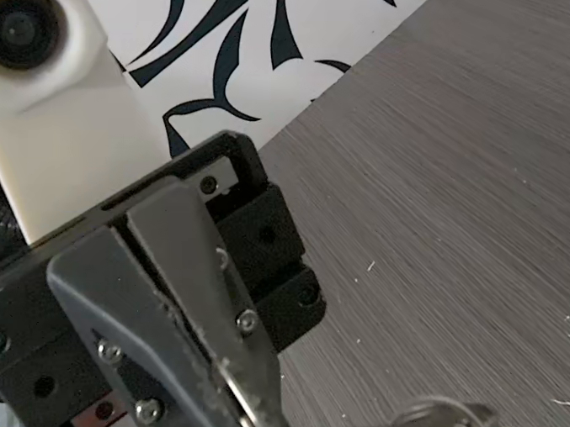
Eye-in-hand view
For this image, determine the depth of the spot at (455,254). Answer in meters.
0.477 meters
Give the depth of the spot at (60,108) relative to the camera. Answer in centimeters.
14.8 centimeters
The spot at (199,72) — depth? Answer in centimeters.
69.1 centimeters
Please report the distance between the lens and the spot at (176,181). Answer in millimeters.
166 millimeters
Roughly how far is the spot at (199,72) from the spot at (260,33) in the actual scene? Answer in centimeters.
9.0 centimeters
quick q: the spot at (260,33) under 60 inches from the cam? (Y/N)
Y
